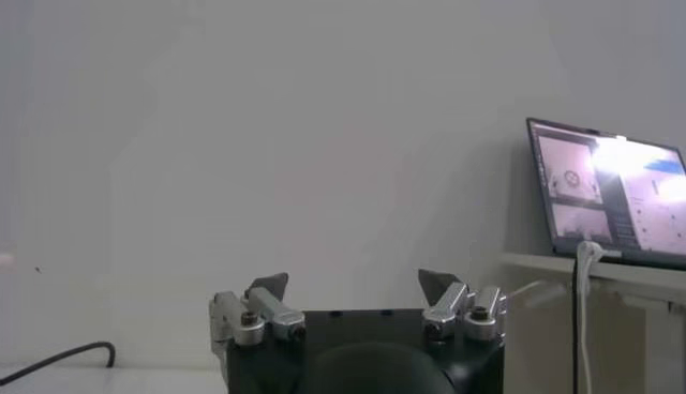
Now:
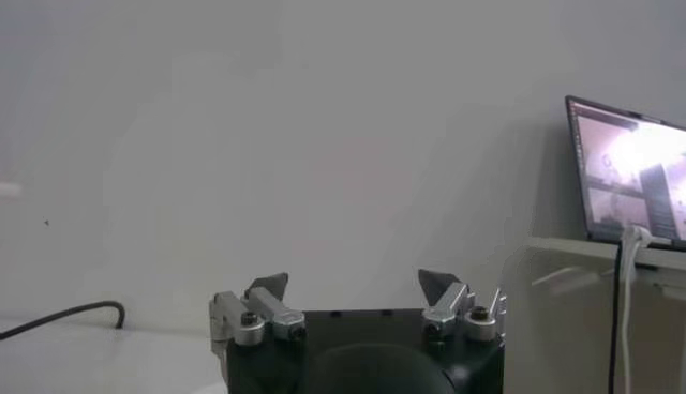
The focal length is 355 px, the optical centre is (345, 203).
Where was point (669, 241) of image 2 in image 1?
[619, 254]
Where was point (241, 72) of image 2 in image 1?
[220, 115]
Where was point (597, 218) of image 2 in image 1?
[561, 232]
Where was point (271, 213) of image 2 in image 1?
[255, 246]
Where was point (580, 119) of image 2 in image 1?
[541, 139]
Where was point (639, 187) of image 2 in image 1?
[599, 200]
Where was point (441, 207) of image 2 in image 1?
[416, 229]
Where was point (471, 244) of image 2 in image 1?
[448, 263]
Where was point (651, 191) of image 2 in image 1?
[611, 203]
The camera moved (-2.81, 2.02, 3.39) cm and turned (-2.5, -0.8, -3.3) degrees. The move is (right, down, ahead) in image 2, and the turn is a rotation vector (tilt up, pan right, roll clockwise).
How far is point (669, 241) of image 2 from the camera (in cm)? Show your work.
Match in image 1: (619, 254)
Lens distortion: small
Corrected for the turn = (619, 254) rotated by (2.5, 0.8, 3.3) degrees = (622, 255)
Shift in x = 622 - 669 = -47 px
Pixels from centre = 622 - 345 = 277 px
Depth = (focal length · move right - pixels from centre · move ahead) / shift = (355 · (-2.81) - 277 · 3.39) / (-47) = (-997.55 - 939.03) / (-47) = -1936.58 / (-47) = 41.2 cm
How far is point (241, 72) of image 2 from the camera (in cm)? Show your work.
Match in image 1: (220, 115)
Lens distortion: small
Corrected for the turn = (220, 115) rotated by (2.5, 0.8, 3.3) degrees = (230, 92)
Shift in y = 92 - 72 = 20 px
Pixels from centre = 92 - 203 = -111 px
Depth = (focal length · move down - pixels from centre · move ahead) / shift = (355 · 2.02 - (-111) · 3.39) / 20 = (717.1 - (-376.29)) / 20 = 1093.39 / 20 = 54.7 cm
